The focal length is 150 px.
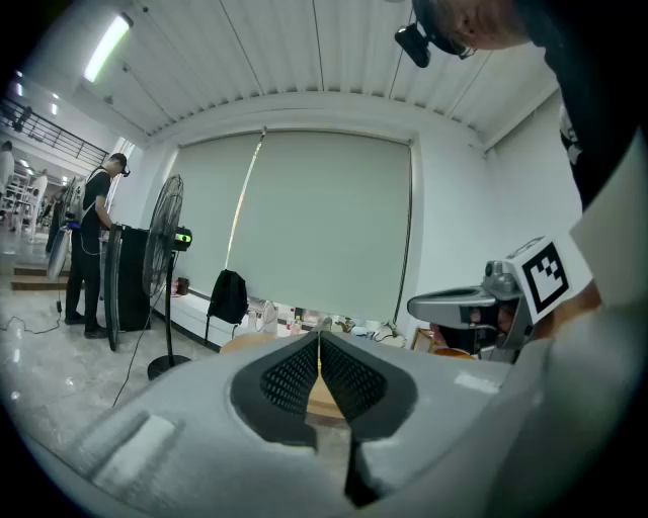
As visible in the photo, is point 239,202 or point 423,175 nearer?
point 423,175

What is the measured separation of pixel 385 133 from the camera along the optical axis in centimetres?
143.0

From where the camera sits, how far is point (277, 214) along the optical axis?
58.23 inches

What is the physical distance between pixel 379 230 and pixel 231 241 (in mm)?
1518

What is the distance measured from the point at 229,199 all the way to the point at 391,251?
6.016ft

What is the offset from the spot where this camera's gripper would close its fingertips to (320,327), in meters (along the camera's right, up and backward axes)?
(-0.012, -0.532, -1.095)

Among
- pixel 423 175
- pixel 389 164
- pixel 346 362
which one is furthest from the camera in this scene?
pixel 389 164

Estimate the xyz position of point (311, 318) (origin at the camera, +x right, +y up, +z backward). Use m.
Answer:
(-0.102, -0.654, -1.563)

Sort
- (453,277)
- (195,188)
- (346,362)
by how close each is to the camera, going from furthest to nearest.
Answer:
(195,188) → (453,277) → (346,362)

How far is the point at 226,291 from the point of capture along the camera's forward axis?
123.3cm

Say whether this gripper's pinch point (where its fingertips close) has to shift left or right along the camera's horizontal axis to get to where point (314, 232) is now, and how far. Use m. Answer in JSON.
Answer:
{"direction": "left", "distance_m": 0.070}

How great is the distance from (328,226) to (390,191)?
74.5cm

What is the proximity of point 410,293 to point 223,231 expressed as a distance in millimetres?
1978

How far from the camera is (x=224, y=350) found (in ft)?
2.40

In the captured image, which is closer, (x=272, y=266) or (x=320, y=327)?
(x=320, y=327)

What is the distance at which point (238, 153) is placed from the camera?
5.283 ft

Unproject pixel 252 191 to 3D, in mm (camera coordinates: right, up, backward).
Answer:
(-751, 719, -1534)

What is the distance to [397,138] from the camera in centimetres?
144.0

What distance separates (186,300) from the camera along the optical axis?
138.3cm

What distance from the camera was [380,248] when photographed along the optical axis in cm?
139.0

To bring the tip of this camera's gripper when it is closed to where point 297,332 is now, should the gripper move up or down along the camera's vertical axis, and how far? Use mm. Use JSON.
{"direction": "down", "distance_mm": 584}

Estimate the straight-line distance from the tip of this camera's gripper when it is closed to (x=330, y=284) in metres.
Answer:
1.29

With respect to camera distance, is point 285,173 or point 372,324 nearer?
point 372,324

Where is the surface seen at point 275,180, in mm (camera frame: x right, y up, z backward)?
(-485, 825, -1521)

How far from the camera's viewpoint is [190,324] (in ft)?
4.17

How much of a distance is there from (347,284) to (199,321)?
1540 millimetres

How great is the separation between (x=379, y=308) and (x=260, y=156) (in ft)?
6.96
